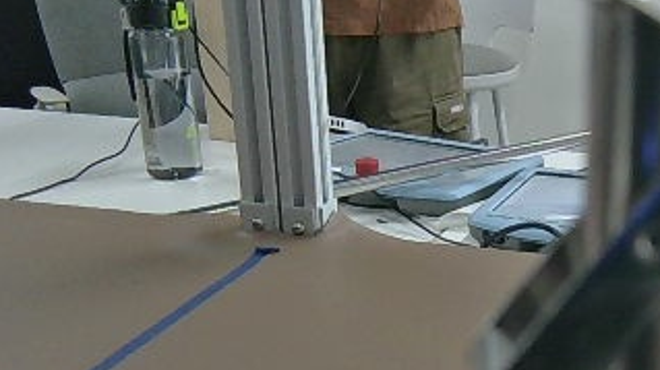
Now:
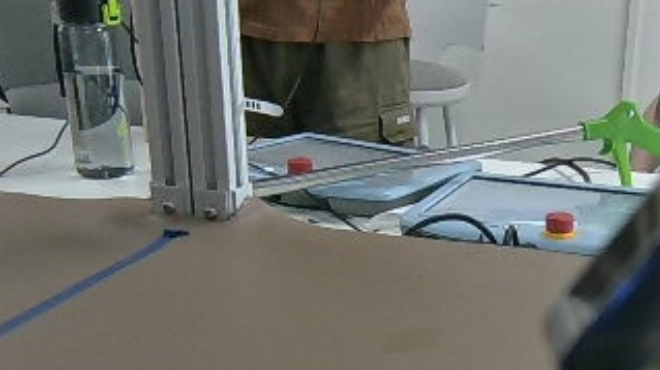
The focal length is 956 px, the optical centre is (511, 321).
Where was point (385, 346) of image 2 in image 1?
hidden
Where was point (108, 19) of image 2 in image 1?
[176, 24]
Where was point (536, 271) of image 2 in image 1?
hidden
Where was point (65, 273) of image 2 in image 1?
[167, 296]
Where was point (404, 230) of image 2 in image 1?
[473, 230]
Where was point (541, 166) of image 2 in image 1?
hidden
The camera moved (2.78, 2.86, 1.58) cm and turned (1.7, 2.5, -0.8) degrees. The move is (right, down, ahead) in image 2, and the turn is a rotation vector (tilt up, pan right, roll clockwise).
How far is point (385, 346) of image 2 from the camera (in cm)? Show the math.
In image 1: hidden, so can't triangulate
Estimated depth: about 51.4 cm
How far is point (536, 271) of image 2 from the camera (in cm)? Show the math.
In image 1: hidden, so can't triangulate
Estimated depth: about 63.3 cm
